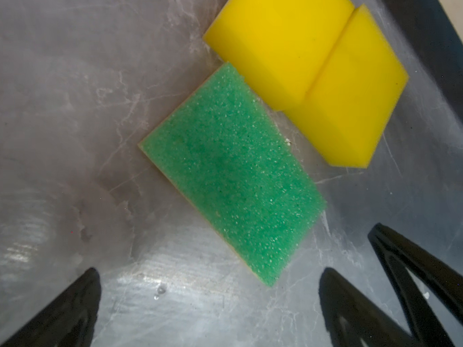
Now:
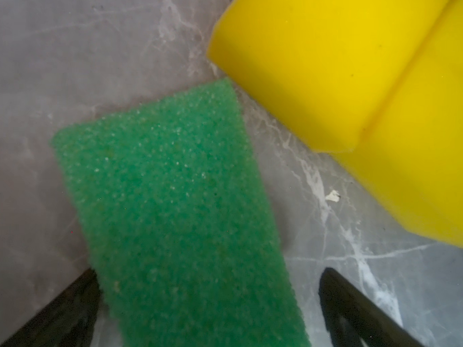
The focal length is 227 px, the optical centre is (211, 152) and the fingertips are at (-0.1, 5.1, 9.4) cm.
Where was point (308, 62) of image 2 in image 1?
[274, 47]
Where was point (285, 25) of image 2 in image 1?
[261, 21]
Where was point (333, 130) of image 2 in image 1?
[289, 92]
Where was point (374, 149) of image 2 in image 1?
[312, 104]
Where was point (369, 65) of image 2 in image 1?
[309, 51]
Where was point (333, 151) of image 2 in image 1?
[288, 107]
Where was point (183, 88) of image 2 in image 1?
[187, 62]
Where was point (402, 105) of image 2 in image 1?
[326, 77]
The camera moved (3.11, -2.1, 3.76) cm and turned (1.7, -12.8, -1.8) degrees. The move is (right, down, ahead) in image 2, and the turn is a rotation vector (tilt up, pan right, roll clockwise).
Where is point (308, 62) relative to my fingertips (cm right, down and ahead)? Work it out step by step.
Match in image 1: (274, 47)
Lens distortion: small
Without the rotation = (274, 47) rotated by (-1.7, 12.8, 1.8) degrees = (336, 49)
Disparity in x = 336 - 308 = 28 px
Pixels from centre = 336 - 211 = 125 px
Depth = (focal length * move right - pixels from centre * move ahead) / disparity = (227 * 3.11 - 125 * 3.76) / 28 = (705.97 - 470) / 28 = 235.97 / 28 = 8.4 cm
Right of the camera: about 3.6 cm
Down from the camera: about -3.1 cm
Offset = (right, down, depth) - fingertips = (3.6, -3.1, 8.4) - (-0.1, 5.1, 9.4) = (3.7, -8.2, -1.0) cm
Would closing now pinch that exact spot? no
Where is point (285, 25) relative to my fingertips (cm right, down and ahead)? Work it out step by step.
Match in image 1: (261, 21)
Lens distortion: small
Without the rotation = (261, 21) rotated by (-1.7, 12.8, 1.8) degrees = (321, 22)
Disparity in x = 321 - 285 = 36 px
Pixels from centre = 321 - 211 = 110 px
Depth = (focal length * move right - pixels from centre * move ahead) / disparity = (227 * 3.11 - 110 * 3.76) / 36 = (705.97 - 413.6) / 36 = 292.37 / 36 = 8.1 cm
Right of the camera: about 2.7 cm
Down from the camera: about -4.3 cm
Offset = (right, down, depth) - fingertips = (2.7, -4.3, 8.1) - (-0.1, 5.1, 9.4) = (2.8, -9.4, -1.3) cm
Would closing now pinch that exact spot? no
